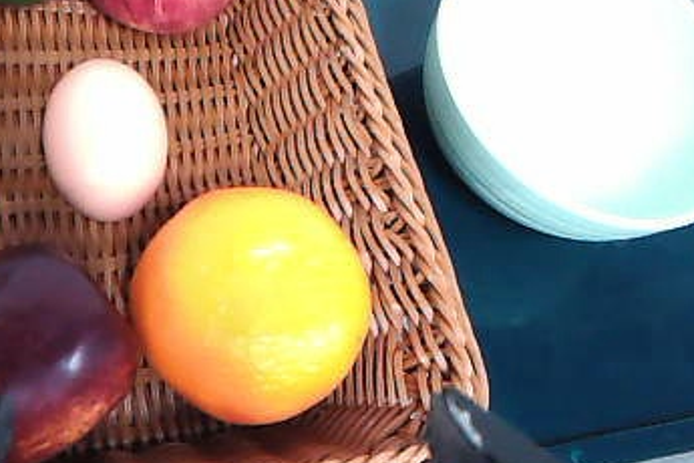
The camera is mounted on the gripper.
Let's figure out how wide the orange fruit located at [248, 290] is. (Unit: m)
About 0.073 metres across.
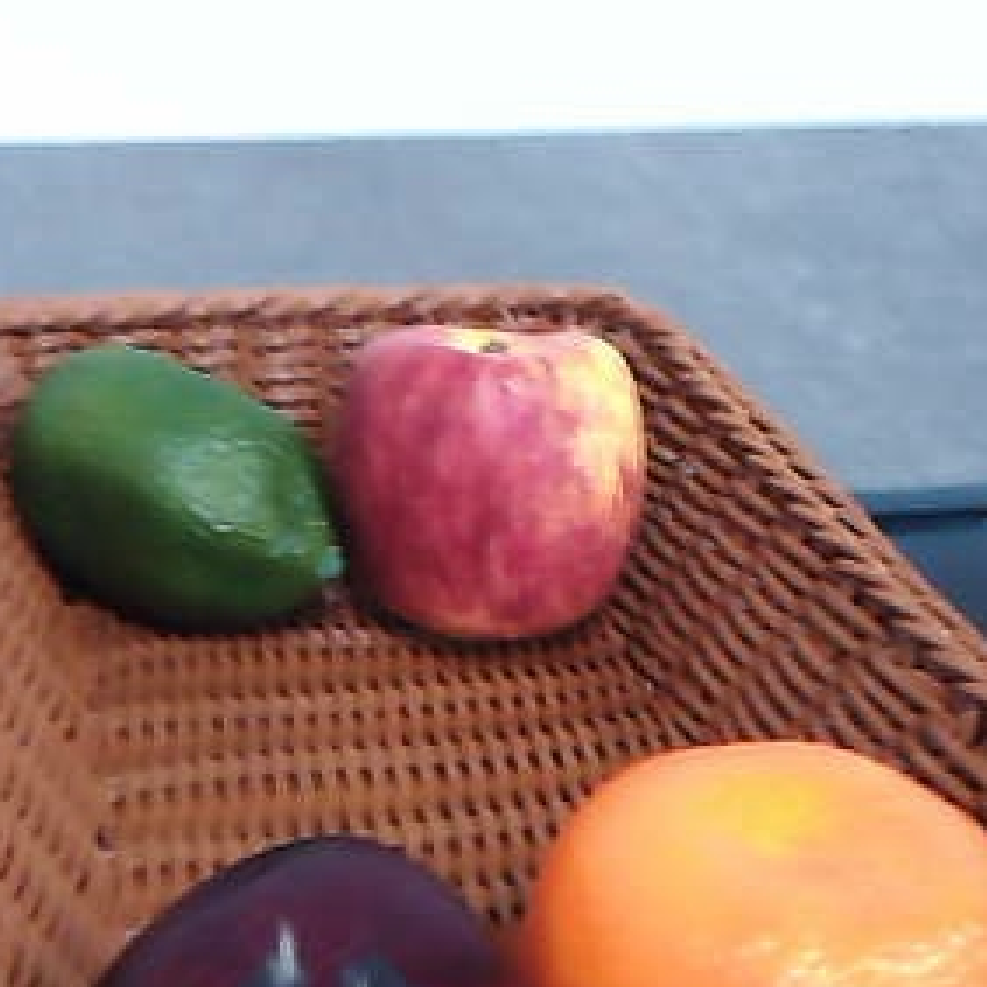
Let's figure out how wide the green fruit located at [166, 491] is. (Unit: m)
About 0.080 metres across.
